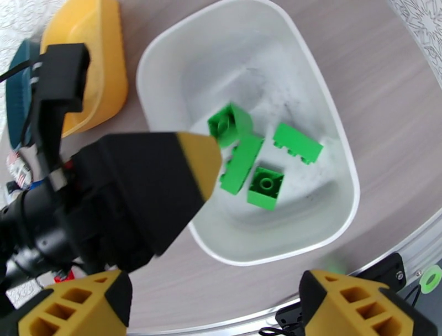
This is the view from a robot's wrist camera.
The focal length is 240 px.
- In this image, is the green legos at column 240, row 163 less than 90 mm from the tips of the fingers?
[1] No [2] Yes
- 1
